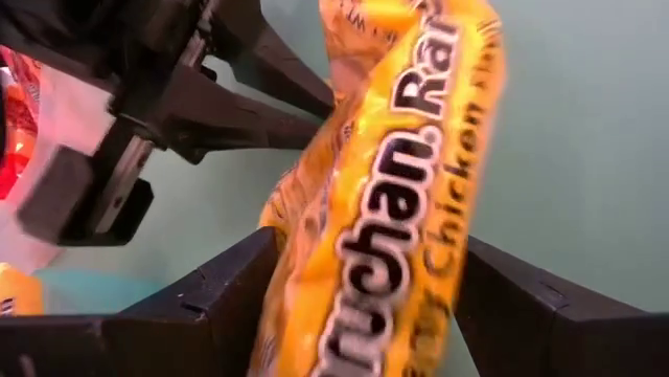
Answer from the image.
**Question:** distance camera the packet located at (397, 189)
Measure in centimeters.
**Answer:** Its depth is about 7 cm.

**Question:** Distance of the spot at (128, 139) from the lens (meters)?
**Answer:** Roughly 0.15 m.

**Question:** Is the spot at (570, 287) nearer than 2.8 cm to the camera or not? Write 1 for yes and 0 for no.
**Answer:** 0

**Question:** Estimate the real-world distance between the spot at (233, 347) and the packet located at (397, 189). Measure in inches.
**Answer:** Roughly 2 in in a straight line.

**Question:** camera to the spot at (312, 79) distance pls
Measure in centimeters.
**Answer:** About 17 cm from the camera.

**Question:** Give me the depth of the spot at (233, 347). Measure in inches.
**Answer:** Around 3 in.

